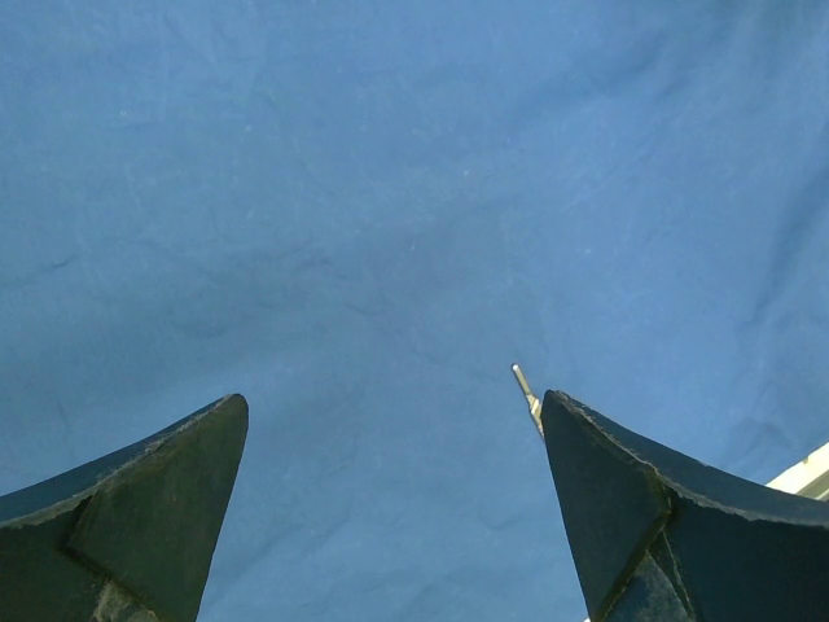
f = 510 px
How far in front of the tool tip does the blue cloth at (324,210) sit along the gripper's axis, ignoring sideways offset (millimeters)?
141 mm more.
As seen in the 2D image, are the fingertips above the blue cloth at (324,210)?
No.
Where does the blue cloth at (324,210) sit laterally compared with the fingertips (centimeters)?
Just about 4 cm left.
